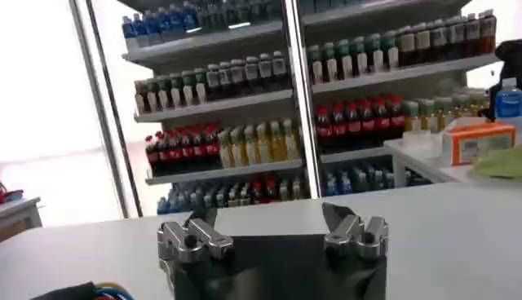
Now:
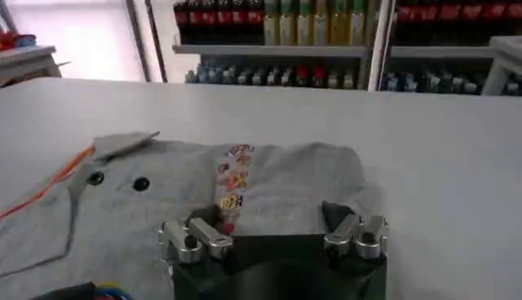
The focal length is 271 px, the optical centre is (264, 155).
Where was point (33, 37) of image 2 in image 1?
[21, 191]
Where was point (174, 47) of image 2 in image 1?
[147, 180]
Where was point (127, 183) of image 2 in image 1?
hidden
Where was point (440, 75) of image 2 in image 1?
[365, 170]
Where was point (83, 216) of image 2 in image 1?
out of view
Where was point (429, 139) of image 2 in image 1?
[309, 232]
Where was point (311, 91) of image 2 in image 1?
[242, 209]
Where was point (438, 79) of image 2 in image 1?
[364, 174]
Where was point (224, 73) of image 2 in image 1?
[192, 195]
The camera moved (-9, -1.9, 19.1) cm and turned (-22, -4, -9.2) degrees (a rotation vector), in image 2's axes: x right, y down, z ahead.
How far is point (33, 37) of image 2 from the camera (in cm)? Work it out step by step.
In image 1: (21, 191)
Lens distortion: small
Corrected for the turn = (21, 191) rotated by (22, 4, 9.2) degrees = (48, 48)
Shift in x = 48 − 33 = 15 px
Pixels from centre = 48 − 264 = -216 px
Depth = (focal length × move right − pixels from centre × move ahead) ÷ shift = (271 × (-9) − (-216) × 19.1) ÷ 15 = (-2439 − (-4125.6)) ÷ 15 = 1686.6 ÷ 15 = 112.4 cm
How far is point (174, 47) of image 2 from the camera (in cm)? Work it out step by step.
In image 1: (147, 180)
Lens distortion: small
Corrected for the turn = (147, 180) rotated by (22, 4, 9.2) degrees = (170, 56)
Shift in y = 56 − 47 = 9 px, too small to triangulate
Estimated depth ≈ 130.6 cm
